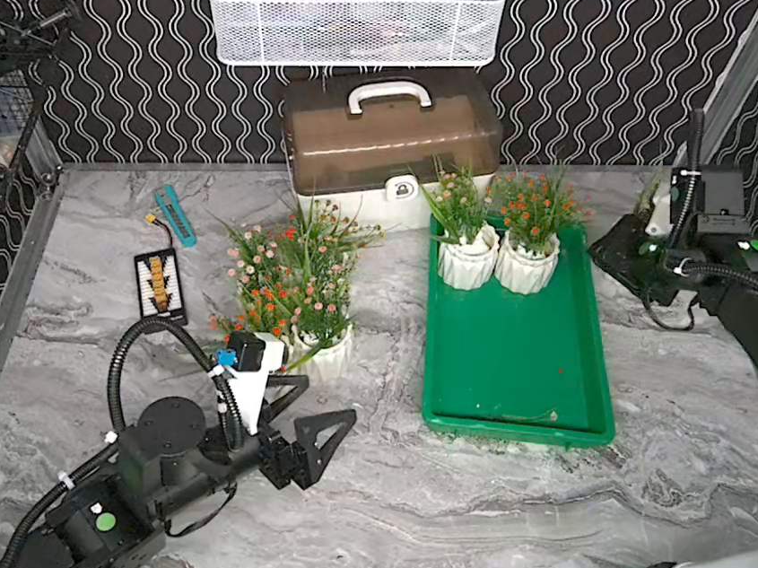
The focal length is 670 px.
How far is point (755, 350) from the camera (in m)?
0.546
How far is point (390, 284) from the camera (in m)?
1.067
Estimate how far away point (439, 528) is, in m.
0.840
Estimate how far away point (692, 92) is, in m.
1.140
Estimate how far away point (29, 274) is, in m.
1.093
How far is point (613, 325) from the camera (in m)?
1.016
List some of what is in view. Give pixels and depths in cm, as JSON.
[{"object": "brown lidded storage box", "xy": [370, 142], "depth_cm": 96.8}, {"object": "black picture card", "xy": [163, 304], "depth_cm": 102.3}, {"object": "teal handled tool", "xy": [186, 229], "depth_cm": 112.9}]
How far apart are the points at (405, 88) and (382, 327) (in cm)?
37.1
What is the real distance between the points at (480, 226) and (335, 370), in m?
0.314
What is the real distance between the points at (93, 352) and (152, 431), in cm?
48.3
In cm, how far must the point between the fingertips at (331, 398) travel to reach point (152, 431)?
21.9
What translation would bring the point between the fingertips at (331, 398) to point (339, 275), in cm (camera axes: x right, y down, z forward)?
1.0, -12.3, 18.3
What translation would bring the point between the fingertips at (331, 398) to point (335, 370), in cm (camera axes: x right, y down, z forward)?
0.4, 1.3, 22.6
